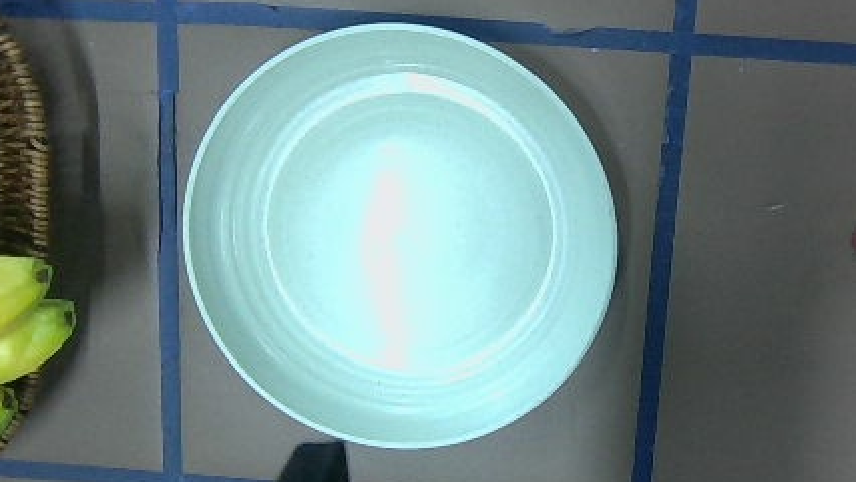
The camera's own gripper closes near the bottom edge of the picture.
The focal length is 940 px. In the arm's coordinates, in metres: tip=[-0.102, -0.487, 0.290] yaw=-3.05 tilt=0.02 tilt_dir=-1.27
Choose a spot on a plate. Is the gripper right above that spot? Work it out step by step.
Plate: at (400, 229)
Spot straight below the gripper: (604, 207)
Gap right in the image ≈ -0.097 m
Gap up in the image ≈ -0.012 m
Image right, in the arm's axes = (cos(yaw), sin(yaw)) = (cos(-3.05), sin(-3.05)) = (-0.996, -0.091)
Image up, in the arm's axes = (-sin(yaw), cos(yaw)) = (0.091, -0.996)
Move = gap right × image right + gap up × image up = -0.097 × (-0.996, -0.091) + (-0.012) × (0.091, -0.996) = (0.096, 0.021) m
Target = tip + move = (-0.102, -0.487) + (0.096, 0.021) = (-0.006, -0.466) m
Length of the move = √(0.096² + 0.021²) = 0.098 m
Lined up (within 0.02 m)? 0.098 ≥ 0.02, so no
